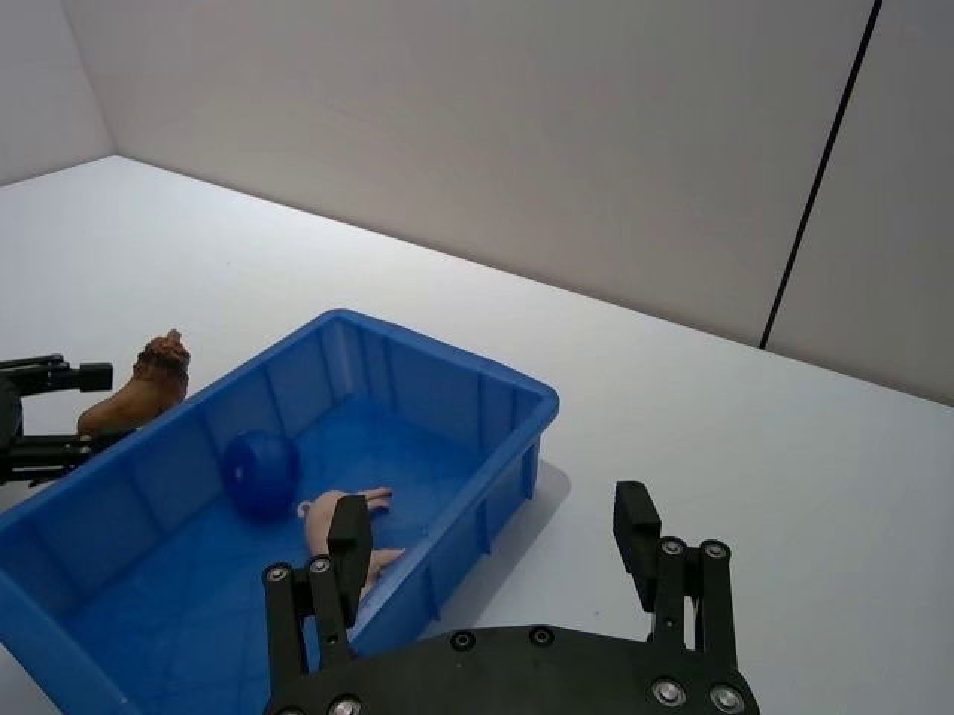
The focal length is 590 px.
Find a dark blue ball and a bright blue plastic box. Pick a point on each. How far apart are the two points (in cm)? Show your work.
Dark blue ball: pixel (260, 465), depth ≈ 33.4 cm
Bright blue plastic box: pixel (134, 596), depth ≈ 30.9 cm
Difference in the image plane ≈ 8.7 cm
Depth difference = 33.4 − 30.9 = 2.5 cm
Straight-line distance = √(difference in the image plane² + depth difference²) = √(8.7² + 2.5²) = 9.1 cm
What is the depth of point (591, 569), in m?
0.32
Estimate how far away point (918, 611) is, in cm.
29.5
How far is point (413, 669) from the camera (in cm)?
10.7
